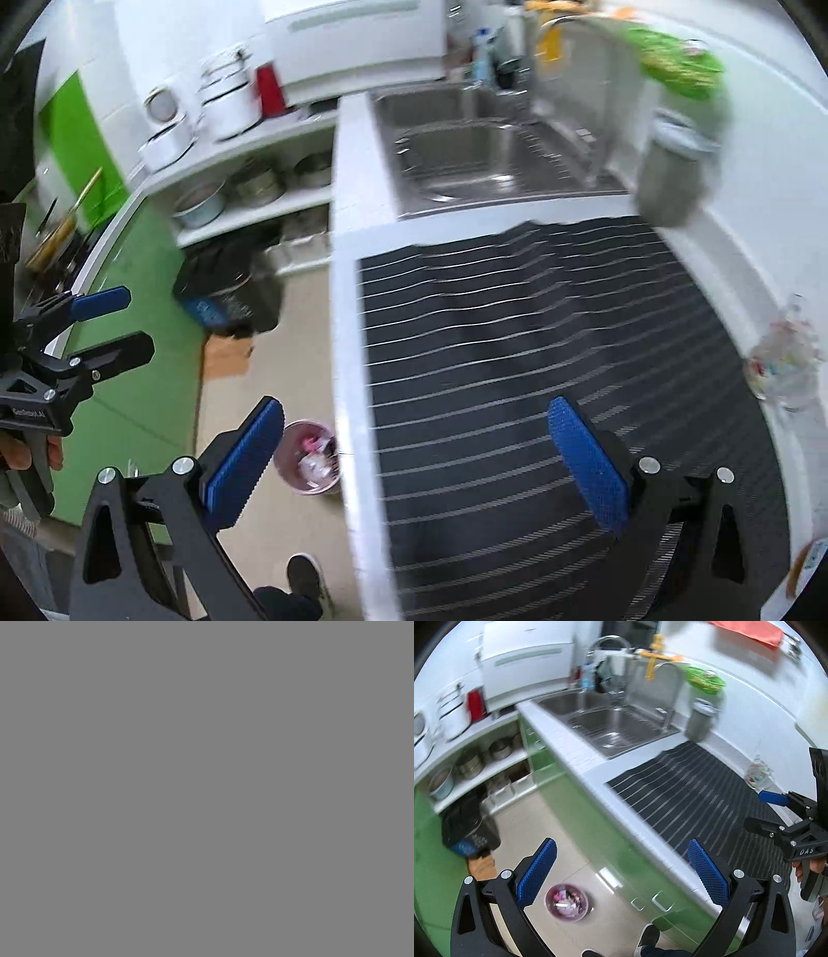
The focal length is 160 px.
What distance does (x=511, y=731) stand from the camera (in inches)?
38.62

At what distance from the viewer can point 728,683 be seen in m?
0.387

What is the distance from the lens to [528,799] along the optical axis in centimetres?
123.3

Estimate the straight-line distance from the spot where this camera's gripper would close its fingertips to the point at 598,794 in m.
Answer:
0.212

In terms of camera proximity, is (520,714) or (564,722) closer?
(564,722)

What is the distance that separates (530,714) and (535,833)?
2.812 feet

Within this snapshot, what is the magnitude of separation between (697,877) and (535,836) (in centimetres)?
114.3

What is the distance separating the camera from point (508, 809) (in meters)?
1.115

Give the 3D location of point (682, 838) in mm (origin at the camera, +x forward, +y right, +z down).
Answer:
(290, 118, 83)

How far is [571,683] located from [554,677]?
0.178 meters

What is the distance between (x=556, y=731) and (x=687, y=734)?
49.4 centimetres

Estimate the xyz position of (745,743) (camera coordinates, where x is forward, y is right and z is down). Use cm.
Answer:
(46.8, 48.5, -20.5)

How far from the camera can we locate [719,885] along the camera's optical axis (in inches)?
2.45

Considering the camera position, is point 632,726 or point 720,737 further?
point 632,726

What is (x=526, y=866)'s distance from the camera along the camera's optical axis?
0.071 meters

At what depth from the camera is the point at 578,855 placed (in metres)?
1.019

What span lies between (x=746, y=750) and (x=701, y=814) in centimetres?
41.0

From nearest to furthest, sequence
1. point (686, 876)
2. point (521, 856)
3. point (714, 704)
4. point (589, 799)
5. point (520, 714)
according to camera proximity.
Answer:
point (686, 876) < point (589, 799) < point (714, 704) < point (520, 714) < point (521, 856)

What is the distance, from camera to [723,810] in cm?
35.2

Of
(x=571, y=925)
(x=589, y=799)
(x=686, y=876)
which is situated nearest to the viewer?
(x=686, y=876)

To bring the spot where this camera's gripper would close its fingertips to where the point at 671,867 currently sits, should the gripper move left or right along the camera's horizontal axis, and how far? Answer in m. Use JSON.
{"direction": "right", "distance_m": 0.086}

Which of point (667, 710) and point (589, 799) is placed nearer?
point (589, 799)

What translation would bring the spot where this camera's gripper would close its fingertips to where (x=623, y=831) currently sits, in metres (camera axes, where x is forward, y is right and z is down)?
(0.181, 0.002, 0.035)

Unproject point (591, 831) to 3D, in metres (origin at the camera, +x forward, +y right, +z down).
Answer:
(0.543, -0.107, 0.128)

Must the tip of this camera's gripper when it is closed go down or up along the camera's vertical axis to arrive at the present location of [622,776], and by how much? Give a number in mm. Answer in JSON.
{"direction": "up", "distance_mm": 79}

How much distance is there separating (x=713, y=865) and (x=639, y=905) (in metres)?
0.734

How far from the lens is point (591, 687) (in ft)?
2.794
